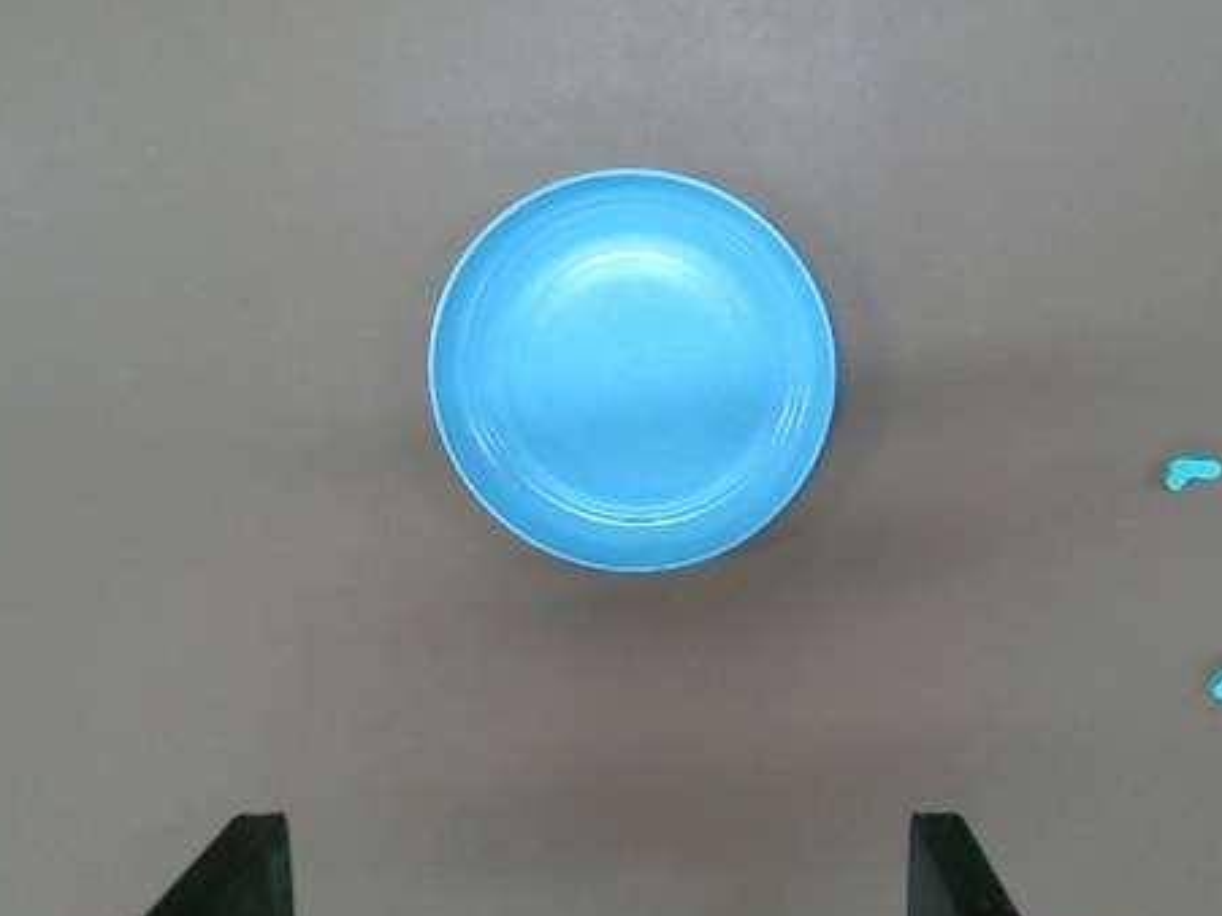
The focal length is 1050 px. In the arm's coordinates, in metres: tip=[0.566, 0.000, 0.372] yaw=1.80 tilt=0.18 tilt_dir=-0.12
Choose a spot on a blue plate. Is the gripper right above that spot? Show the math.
Blue plate: pixel (635, 348)
Going straight down, the gripper lands at: (693, 377)
Gap right in the picture ≈ -0.028 m
Gap up in the picture ≈ 0.015 m
Picture right, in the arm's axes = (cos(yaw), sin(yaw)) = (cos(1.80), sin(1.80)) = (-0.227, 0.974)
Picture up, in the arm's axes = (-sin(yaw), cos(yaw)) = (-0.974, -0.227)
Move = gap right × picture right + gap up × picture up = -0.028 × (-0.227, 0.974) + 0.015 × (-0.974, -0.227) = (-0.008, -0.031) m
Target = tip + move = (0.566, 0.000) + (-0.008, -0.031) = (0.558, -0.031) m
Distance to move = √((-0.008)² + (-0.031)²) = 0.032 m
Lined up (within 0.02 m)? 0.032 ≥ 0.02, so no
